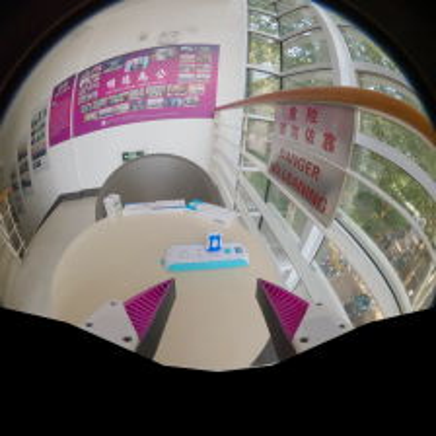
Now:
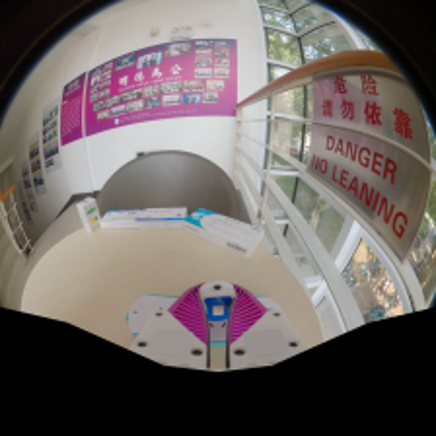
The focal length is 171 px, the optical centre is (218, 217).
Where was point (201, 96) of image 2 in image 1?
[183, 100]
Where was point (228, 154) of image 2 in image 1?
[206, 153]
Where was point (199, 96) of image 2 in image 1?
[181, 100]
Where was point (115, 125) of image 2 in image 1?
[102, 127]
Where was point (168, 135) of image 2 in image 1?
[151, 136]
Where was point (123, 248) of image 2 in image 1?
[147, 226]
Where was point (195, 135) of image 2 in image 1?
[176, 136]
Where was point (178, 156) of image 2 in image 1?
[166, 159]
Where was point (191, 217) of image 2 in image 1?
[189, 205]
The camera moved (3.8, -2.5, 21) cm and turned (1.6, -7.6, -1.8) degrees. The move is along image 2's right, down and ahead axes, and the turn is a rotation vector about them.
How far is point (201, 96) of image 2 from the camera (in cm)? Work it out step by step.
Same point in image 1: (183, 100)
Lens distortion: too large to triangulate
Depth by eye ≈ 164.5 cm
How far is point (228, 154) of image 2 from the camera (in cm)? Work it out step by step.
Same point in image 1: (206, 153)
Lens distortion: small
Corrected for the turn = (206, 153) rotated by (-1.6, 7.6, 1.8) degrees = (231, 158)
Shift in y = 158 − 154 = 4 px, too small to triangulate
Depth by eye ≈ 206.1 cm
